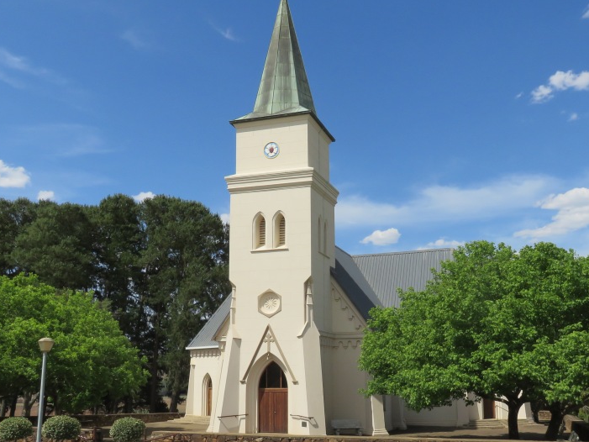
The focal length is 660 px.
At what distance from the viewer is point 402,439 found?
1909 centimetres

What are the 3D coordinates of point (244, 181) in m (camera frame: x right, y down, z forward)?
(-2.40, -1.91, 31.80)

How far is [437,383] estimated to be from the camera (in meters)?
20.8

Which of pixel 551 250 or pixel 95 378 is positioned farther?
pixel 95 378

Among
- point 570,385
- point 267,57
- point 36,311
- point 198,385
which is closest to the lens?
point 570,385

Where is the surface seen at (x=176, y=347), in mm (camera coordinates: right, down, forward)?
(-9272, 10012, 52600)

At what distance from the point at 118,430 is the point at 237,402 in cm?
941

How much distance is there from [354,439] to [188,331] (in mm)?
35077

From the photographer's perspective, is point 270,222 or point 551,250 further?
point 270,222

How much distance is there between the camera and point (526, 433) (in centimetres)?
2924

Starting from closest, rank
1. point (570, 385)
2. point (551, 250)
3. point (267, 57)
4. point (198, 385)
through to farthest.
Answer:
point (570, 385) → point (551, 250) → point (267, 57) → point (198, 385)

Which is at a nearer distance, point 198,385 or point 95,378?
point 95,378

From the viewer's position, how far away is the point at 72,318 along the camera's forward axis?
3051 centimetres

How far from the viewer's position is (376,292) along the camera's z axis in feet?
131

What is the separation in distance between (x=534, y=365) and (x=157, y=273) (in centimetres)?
4262

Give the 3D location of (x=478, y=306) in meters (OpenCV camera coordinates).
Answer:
(6.00, 2.78, 21.09)

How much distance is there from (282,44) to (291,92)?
10.2 ft

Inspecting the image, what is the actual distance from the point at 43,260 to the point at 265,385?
2810 centimetres

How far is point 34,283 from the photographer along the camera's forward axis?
108ft

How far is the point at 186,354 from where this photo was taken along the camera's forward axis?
52.7 m

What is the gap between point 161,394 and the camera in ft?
225

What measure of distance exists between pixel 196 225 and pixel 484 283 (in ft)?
124

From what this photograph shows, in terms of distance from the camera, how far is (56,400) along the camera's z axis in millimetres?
28094
